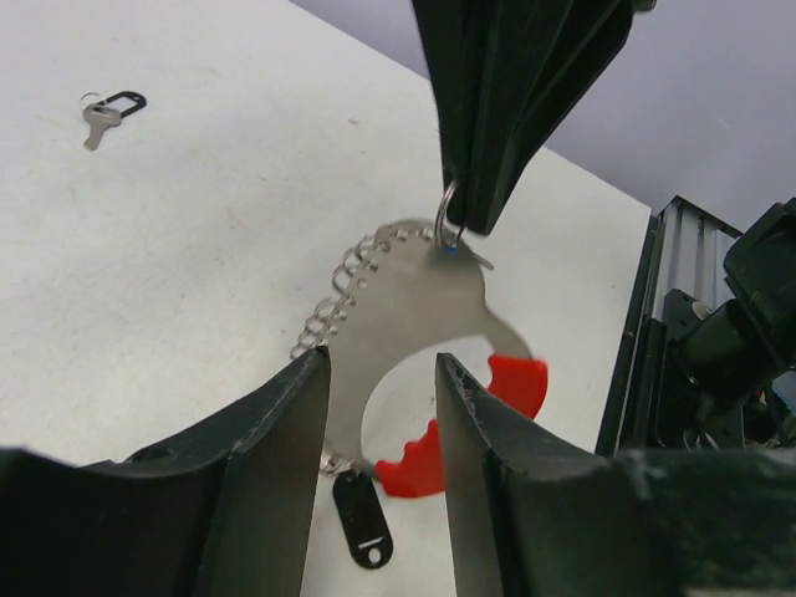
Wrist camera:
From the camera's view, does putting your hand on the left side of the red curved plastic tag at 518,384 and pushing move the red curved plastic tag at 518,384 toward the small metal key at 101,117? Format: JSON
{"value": "no"}

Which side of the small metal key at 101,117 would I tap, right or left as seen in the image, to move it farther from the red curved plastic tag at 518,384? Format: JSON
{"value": "right"}

